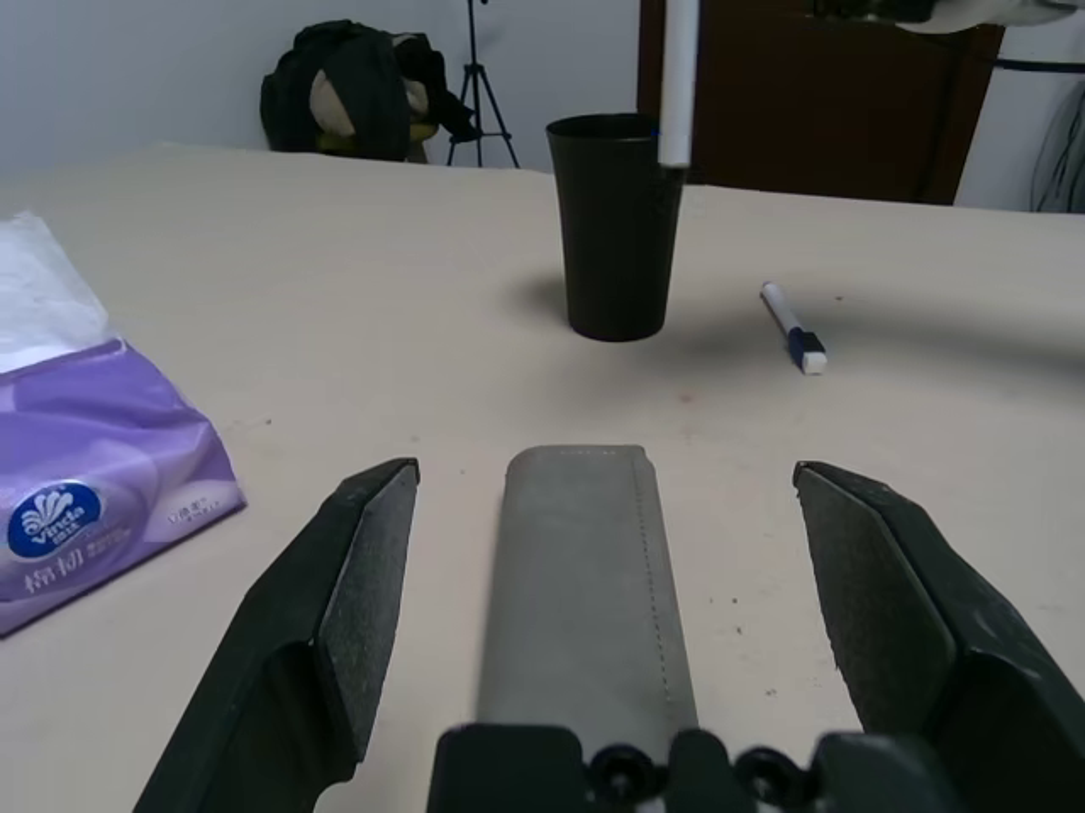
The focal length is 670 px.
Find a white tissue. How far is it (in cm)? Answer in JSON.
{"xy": [55, 317], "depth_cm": 25.0}
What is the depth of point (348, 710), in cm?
8.0
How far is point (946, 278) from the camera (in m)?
0.460
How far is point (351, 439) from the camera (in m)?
0.321
